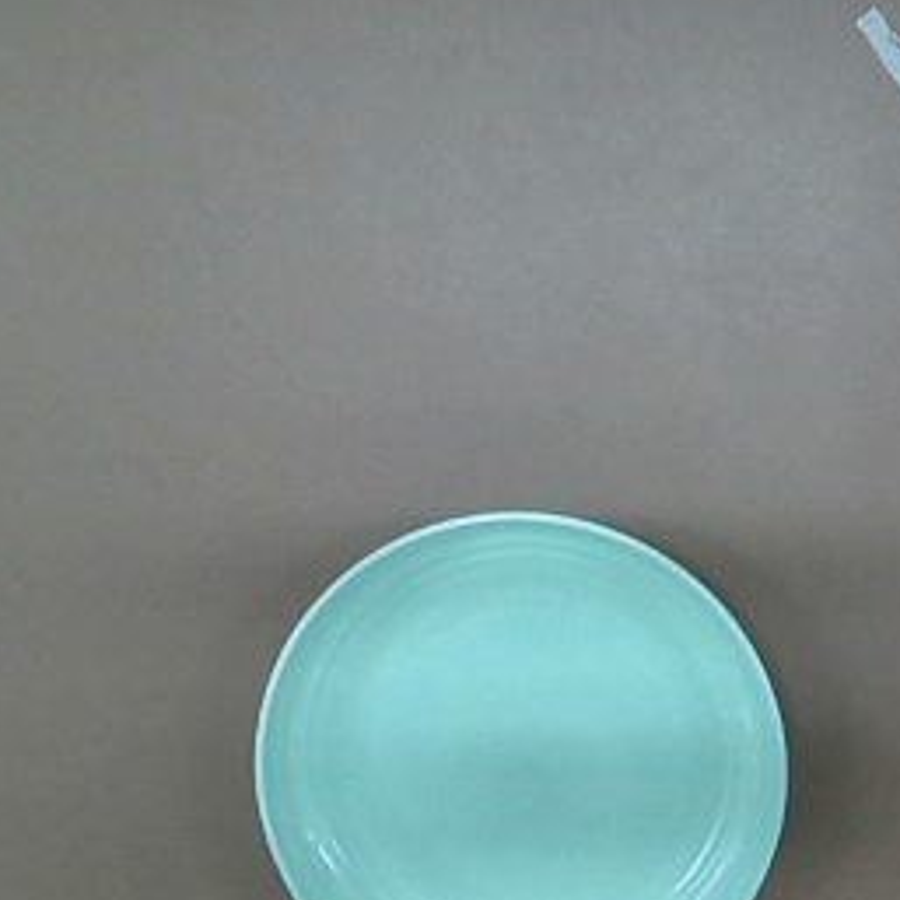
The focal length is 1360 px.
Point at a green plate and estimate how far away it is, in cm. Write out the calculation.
Pixel: (523, 733)
Endpoints: (257, 768), (786, 768)
Size in pixels = 786 - 257 = 529 px
True size ~ 19.7 cm
Distance from the camera = focal length * true size / size in pixels = 1360 * 19.7 / 529 = 50.6 cm
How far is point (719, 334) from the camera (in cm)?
50.6
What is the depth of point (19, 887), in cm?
53.7
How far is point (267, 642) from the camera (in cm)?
52.3
